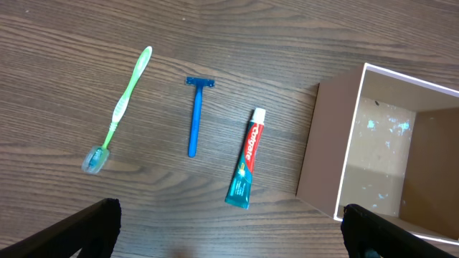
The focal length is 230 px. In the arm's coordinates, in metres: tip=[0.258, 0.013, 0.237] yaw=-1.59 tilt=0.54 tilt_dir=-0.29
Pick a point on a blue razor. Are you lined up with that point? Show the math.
Blue razor: pixel (195, 115)
Going straight down, the gripper lands at: (202, 162)
Gap right in the picture ≈ -0.012 m
Gap up in the picture ≈ 0.066 m
Picture right, in the arm's axes = (cos(yaw), sin(yaw)) = (cos(-1.59), sin(-1.59)) = (-0.019, -1.000)
Picture up, in the arm's axes = (-sin(yaw), cos(yaw)) = (1.000, -0.019)
Move = gap right * picture right + gap up * picture up = -0.012 * (-0.019, -1.000) + 0.066 * (1.000, -0.019) = (0.066, 0.011) m
New position = tip + move = (0.258, 0.013) + (0.066, 0.011) = (0.324, 0.024) m
Length of the move = sqrt(0.066^2 + 0.011^2) = 0.067 m
Lined up (within 0.02 m)? 0.067 >= 0.02, so no
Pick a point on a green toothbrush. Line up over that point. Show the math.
Green toothbrush: pixel (118, 110)
Going straight down, the gripper lands at: (202, 162)
Gap right in the picture ≈ -0.116 m
Gap up in the picture ≈ 0.071 m
Picture right, in the arm's axes = (cos(yaw), sin(yaw)) = (cos(-1.59), sin(-1.59)) = (-0.019, -1.000)
Picture up, in the arm's axes = (-sin(yaw), cos(yaw)) = (1.000, -0.019)
Move = gap right * picture right + gap up * picture up = -0.116 * (-0.019, -1.000) + 0.071 * (1.000, -0.019) = (0.073, 0.115) m
New position = tip + move = (0.258, 0.013) + (0.073, 0.115) = (0.331, 0.128) m
Length of the move = sqrt(0.073^2 + 0.115^2) = 0.136 m
Lined up before the move (within 0.02 m)? 0.136 >= 0.02, so no
